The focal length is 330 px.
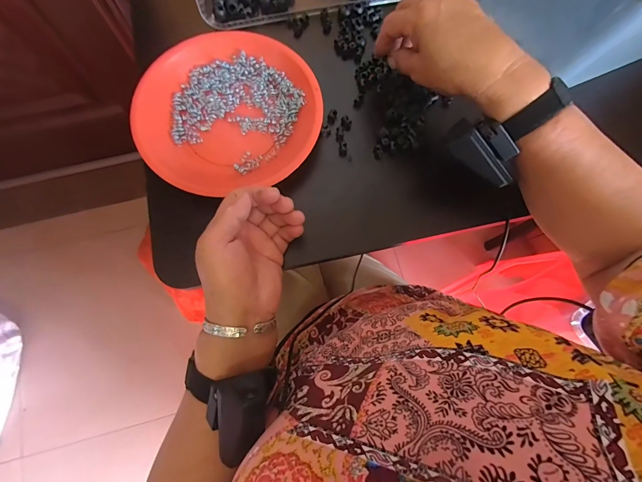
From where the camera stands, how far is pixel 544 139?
27.5cm

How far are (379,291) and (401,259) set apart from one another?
27.71 inches

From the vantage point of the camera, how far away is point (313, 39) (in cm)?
41.5

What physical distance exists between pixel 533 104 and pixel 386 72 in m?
0.17

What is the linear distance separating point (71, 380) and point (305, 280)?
117.8 centimetres

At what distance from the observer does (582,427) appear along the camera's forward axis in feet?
0.52

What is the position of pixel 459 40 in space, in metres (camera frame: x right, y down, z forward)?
(0.114, -0.165, 0.271)

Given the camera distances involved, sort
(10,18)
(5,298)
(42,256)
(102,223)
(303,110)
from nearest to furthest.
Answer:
(303,110) → (10,18) → (5,298) → (42,256) → (102,223)

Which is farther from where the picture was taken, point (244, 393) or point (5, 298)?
point (5, 298)

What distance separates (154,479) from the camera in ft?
0.90

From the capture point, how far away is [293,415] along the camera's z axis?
0.23 meters

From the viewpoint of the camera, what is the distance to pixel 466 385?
0.633 ft

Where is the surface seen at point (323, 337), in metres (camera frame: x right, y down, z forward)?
(0.002, 0.107, 0.366)

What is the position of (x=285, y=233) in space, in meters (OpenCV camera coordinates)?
(-0.034, -0.008, 0.322)

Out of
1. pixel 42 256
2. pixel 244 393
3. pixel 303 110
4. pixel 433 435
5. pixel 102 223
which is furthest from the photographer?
pixel 102 223

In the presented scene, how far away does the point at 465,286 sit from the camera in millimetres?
990

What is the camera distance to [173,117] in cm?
36.5

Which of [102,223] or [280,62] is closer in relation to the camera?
[280,62]

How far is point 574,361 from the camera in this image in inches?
7.36

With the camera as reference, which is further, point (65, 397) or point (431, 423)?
point (65, 397)

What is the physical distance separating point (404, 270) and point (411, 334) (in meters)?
0.86

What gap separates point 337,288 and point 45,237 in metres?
1.19

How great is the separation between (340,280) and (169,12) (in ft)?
1.72
